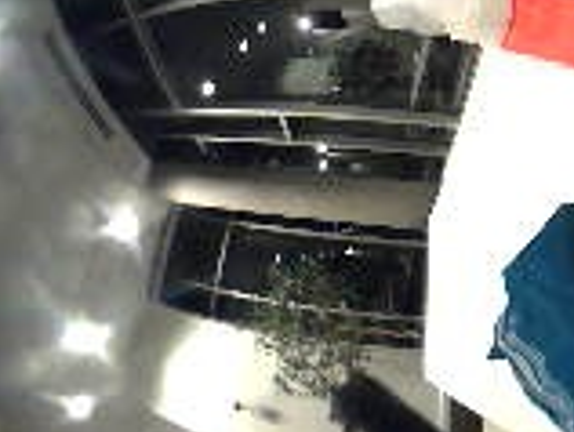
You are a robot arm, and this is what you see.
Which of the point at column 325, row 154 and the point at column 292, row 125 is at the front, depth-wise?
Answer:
point at column 292, row 125
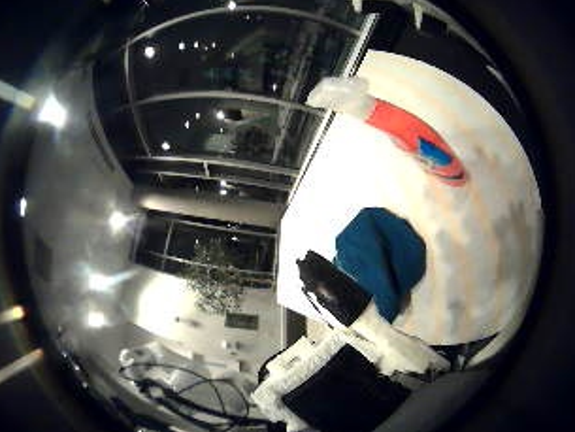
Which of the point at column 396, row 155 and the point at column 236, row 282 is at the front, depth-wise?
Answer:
point at column 396, row 155
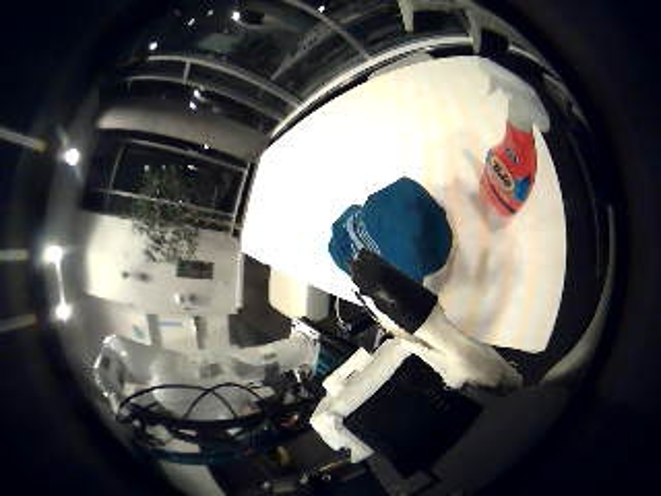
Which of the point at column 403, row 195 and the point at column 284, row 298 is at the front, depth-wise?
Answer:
point at column 403, row 195
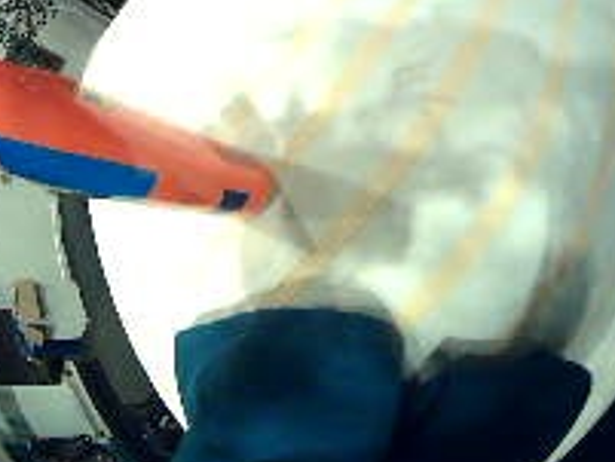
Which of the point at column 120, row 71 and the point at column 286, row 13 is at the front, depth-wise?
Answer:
point at column 286, row 13
